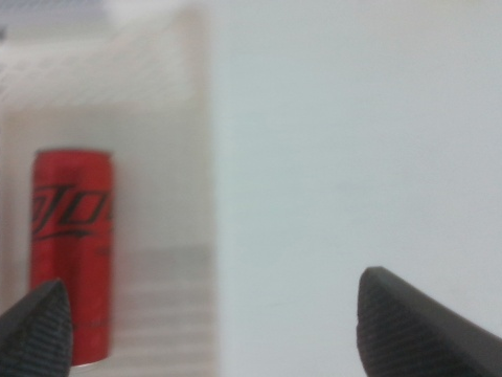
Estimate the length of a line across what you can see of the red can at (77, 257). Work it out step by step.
Physical size ≈ 5.3 cm
Edges: (31, 256), (112, 258)
Size in pixels = sqrt((112 - 31)^2 + (258 - 256)^2) = 81 px
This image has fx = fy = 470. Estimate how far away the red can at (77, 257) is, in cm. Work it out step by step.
Depth = focal length * physical size / size in pixels = 470 * 5.3 / 81 = 30.8 cm
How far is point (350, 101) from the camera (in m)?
0.37
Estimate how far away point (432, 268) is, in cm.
34.7
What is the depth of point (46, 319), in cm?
10.1
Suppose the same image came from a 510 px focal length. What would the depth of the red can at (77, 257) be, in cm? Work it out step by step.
Depth = focal length * physical size / size in pixels = 510 * 5.3 / 81 = 33.4 cm
